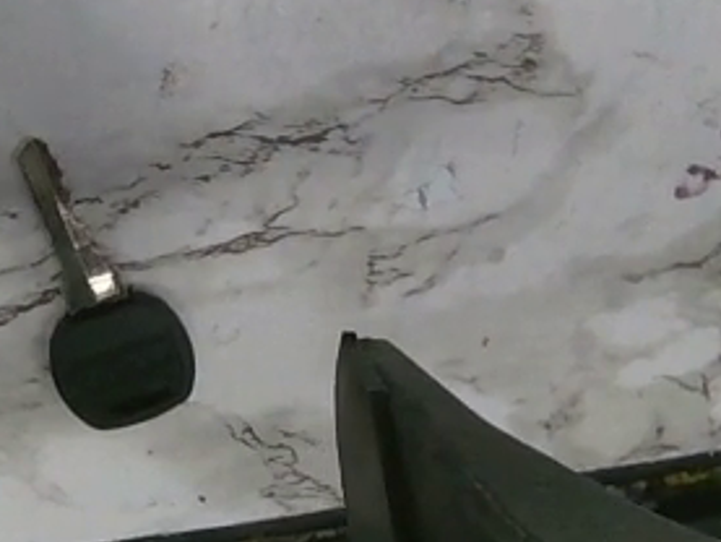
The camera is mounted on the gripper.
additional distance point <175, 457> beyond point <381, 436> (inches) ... 4.1
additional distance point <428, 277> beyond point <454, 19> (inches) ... 1.3
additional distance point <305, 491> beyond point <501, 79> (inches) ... 2.0
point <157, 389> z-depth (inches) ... 7.6
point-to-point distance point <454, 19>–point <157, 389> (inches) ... 3.4
